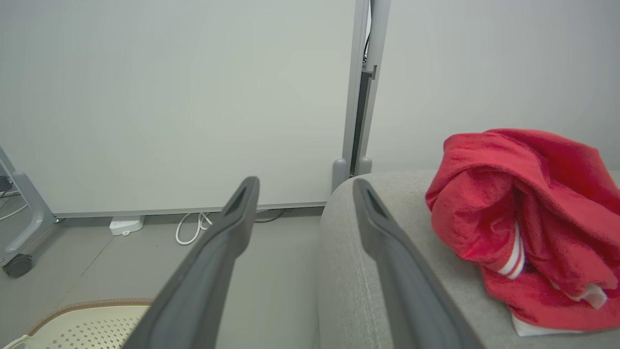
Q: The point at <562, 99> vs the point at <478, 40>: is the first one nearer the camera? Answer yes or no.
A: no
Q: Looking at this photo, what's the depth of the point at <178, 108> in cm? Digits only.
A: 58.8
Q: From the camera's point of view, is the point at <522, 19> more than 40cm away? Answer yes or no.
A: yes
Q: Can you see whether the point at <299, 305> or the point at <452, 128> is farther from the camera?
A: point at <452, 128>
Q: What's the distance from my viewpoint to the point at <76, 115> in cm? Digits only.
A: 57.2
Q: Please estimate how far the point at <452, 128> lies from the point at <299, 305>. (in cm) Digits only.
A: 63.8
